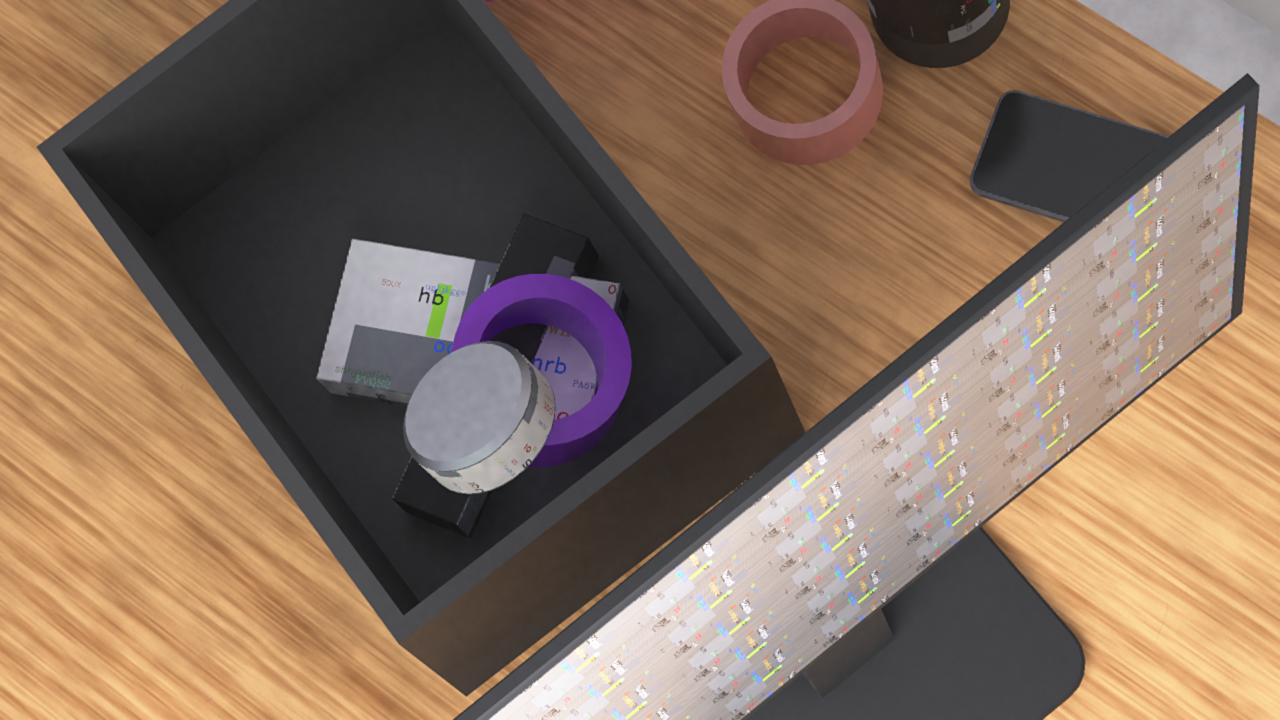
Q: How far is the can @ (479, 417) from where the picture was taken? Report lengths in centimetres. No need to be exact. Don't use digits.
A: One hundred seventy-one centimetres.
Q: the monitor @ (923, 487) vs point (228, 275), which is further away
A: Point (228, 275).
Q: Between point (274, 690) and point (1125, 370), which is at greater depth?
A: Point (274, 690).
Q: Distance from the can @ (479, 417) to the monitor @ (923, 487)? Report lengths in centimetres. No need to be exact. Don't use digits.
A: Thirty centimetres.
Q: Tell me the distance from the viewpoint to point (379, 207). Report lengths in centimetres. No need to be exact. Don't use digits.
A: One hundred ninety-three centimetres.
